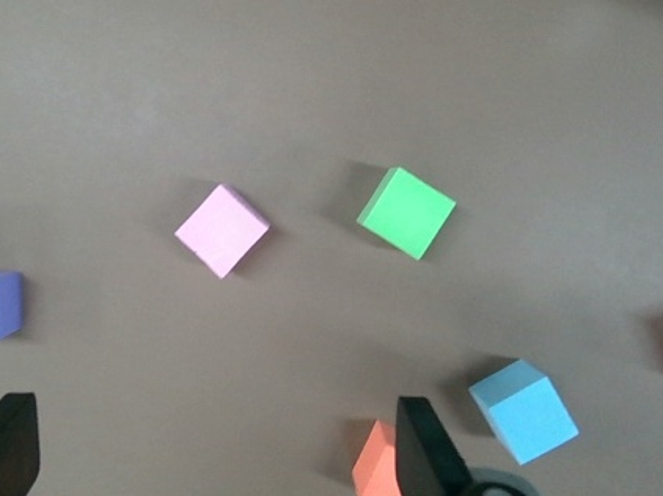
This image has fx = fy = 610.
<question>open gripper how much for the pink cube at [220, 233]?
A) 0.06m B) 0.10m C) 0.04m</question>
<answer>A</answer>
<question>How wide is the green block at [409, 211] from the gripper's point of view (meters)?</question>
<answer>0.07m.</answer>
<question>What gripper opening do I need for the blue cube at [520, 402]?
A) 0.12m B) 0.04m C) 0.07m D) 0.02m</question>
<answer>C</answer>
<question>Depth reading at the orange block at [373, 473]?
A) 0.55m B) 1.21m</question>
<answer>A</answer>
